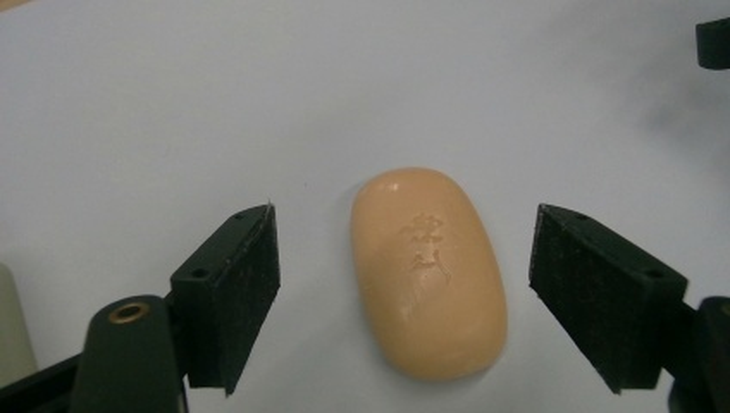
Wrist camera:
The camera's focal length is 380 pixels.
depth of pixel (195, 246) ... 17 cm
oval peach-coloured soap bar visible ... Yes
